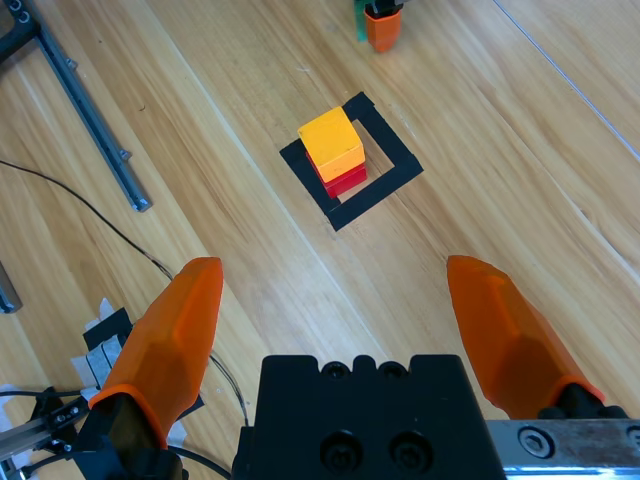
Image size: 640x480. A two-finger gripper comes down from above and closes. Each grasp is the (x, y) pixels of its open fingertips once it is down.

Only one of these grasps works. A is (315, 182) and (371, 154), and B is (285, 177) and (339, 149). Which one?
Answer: A

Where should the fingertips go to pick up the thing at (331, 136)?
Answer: [[303, 169], [367, 135]]

